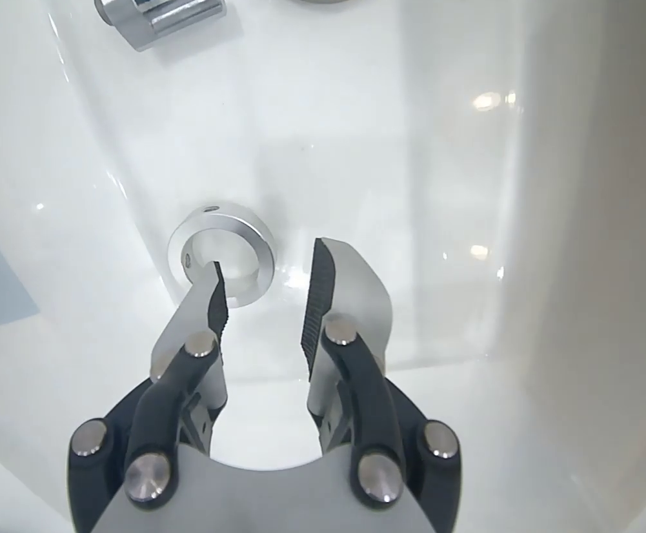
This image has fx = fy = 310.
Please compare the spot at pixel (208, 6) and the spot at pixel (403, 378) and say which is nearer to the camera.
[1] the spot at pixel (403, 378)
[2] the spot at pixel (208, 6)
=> 2
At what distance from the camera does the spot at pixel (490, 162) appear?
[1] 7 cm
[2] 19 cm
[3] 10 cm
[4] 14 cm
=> 4
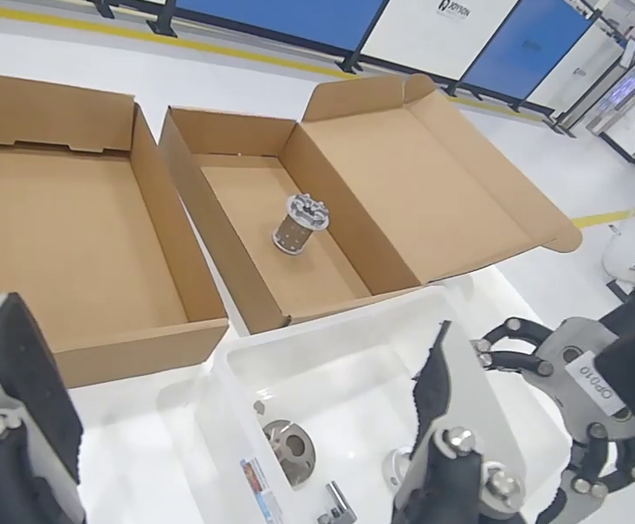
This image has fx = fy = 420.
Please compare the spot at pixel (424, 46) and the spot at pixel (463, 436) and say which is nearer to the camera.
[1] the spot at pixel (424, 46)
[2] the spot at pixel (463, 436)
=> 2
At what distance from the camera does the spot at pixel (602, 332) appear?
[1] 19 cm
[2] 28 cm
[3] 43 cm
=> 2
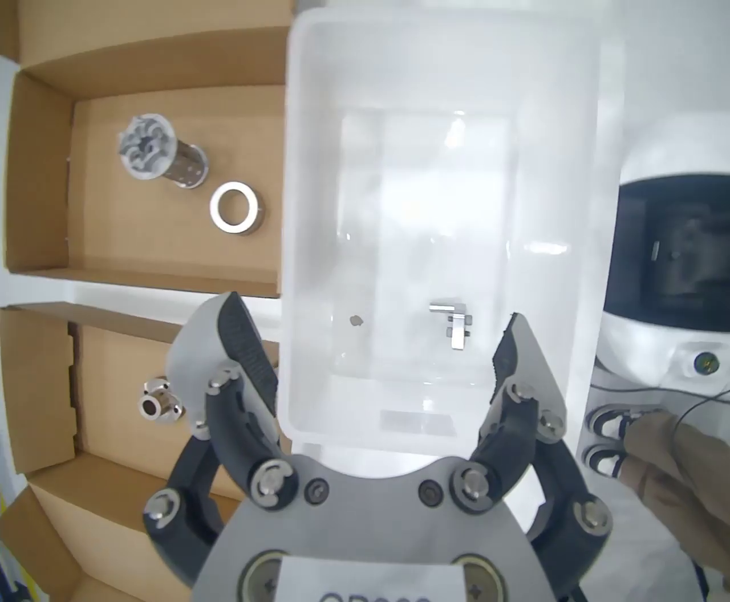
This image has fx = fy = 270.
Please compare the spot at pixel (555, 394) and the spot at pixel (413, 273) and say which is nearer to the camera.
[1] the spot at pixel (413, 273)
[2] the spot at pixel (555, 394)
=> 2
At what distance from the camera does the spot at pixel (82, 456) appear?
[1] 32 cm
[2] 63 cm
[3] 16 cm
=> 1
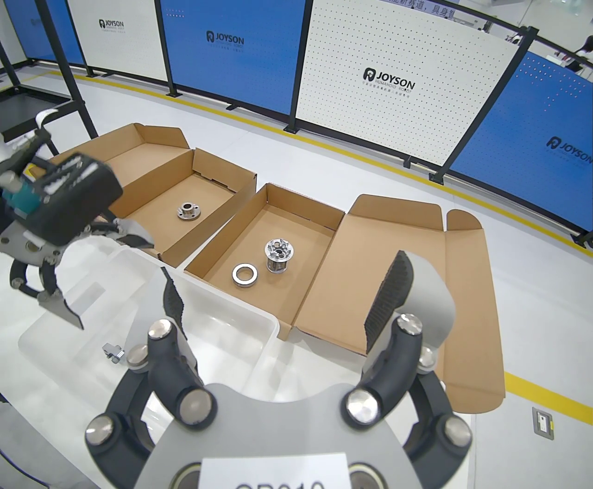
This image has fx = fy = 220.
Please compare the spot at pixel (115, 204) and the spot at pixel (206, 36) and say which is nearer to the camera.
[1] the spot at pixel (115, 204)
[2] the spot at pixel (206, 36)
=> 1
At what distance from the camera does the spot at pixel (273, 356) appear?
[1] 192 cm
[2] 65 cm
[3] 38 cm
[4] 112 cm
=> 3
